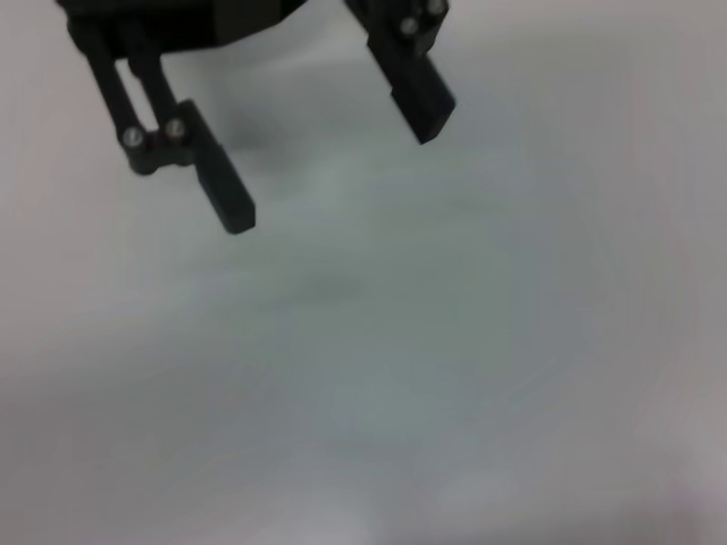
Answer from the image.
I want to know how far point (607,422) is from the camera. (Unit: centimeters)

I'd say 24.9cm.

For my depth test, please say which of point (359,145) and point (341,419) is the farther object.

It's point (359,145).

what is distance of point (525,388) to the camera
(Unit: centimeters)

Somewhere near 25.3cm.

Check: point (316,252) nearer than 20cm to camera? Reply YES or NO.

NO

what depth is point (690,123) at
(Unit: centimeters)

Approximately 29.1cm.

